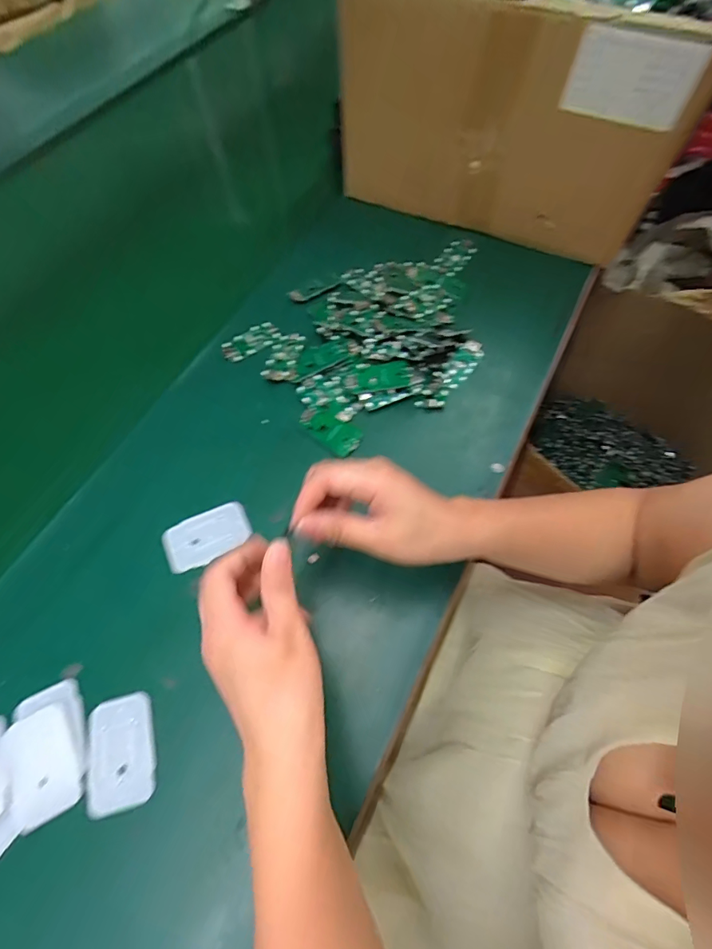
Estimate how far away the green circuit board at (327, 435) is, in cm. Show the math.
Edge pixels: (304, 411), (351, 455)
True size ≈ 6.2 cm
Apparent size = √((351 - 304)² + (455 - 411)²) = 64 px
Focal length ≈ 450 px
Distance = focal length × true size / apparent size = 450 × 6.2 / 64 = 43.6 cm
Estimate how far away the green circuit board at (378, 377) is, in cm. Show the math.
Edge pixels: (355, 381), (411, 373)
True size ≈ 5.7 cm
Apparent size = √((411 - 355)² + (381 - 373)²) = 57 px
Distance = focal length × true size / apparent size = 450 × 5.7 / 57 = 45.0 cm
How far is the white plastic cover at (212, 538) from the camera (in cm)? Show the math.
Edge pixels: (165, 555), (249, 521)
True size ≈ 7.9 cm
Apparent size = √((249 - 165)² + (555 - 521)²) = 91 px
Distance = focal length × true size / apparent size = 450 × 7.9 / 91 = 39.1 cm
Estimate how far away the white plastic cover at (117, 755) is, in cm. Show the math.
Edge pixels: (120, 697), (119, 813)
True size ≈ 8.3 cm
Apparent size = √((120 - 119)² + (813 - 697)²) = 116 px
Distance = focal length × true size / apparent size = 450 × 8.3 / 116 = 32.2 cm
